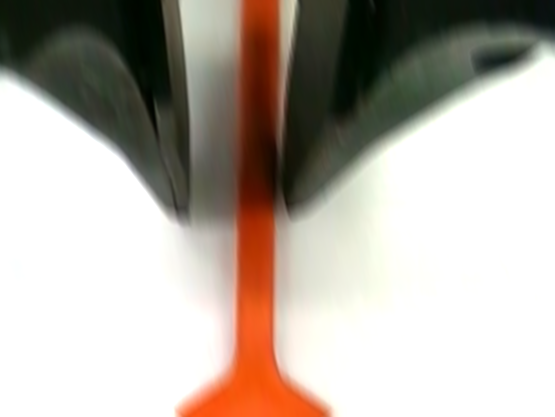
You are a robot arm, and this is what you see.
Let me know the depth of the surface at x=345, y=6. 8.8 centimeters.
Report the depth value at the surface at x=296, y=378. 14.3 centimeters.
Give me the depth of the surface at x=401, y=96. 9.0 centimeters.
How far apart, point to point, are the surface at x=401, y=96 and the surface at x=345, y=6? 1.3 centimeters.
